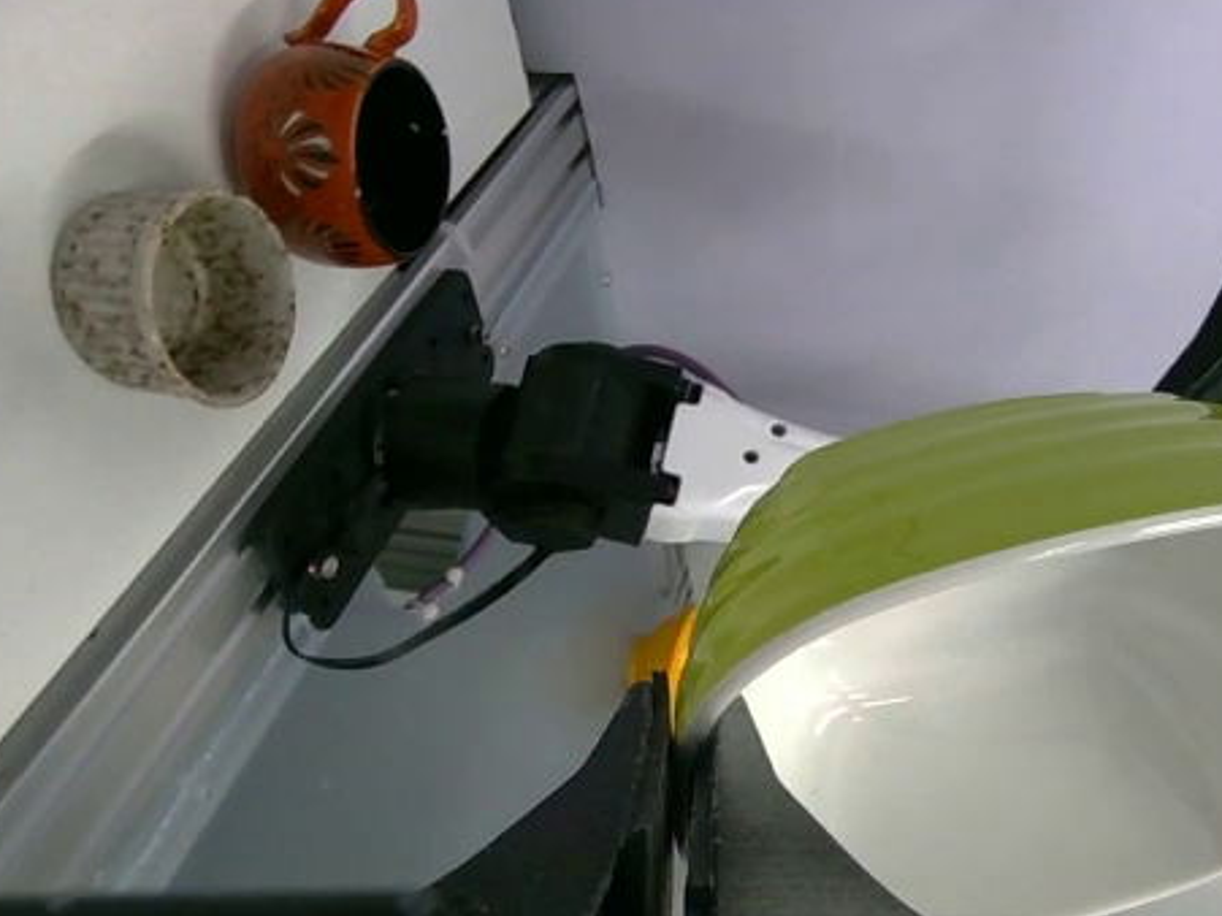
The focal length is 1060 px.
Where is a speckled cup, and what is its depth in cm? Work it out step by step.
Location: (172, 280)
Edges: (55, 298), (293, 298)
Span in the image = 293 - 55 = 238 px
Actual span: about 7.6 cm
Depth = focal length * actual span / span in the image = 1060 * 7.6 / 238 = 33.8 cm
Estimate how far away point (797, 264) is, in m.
0.73
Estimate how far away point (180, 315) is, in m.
0.38
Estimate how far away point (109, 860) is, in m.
0.39
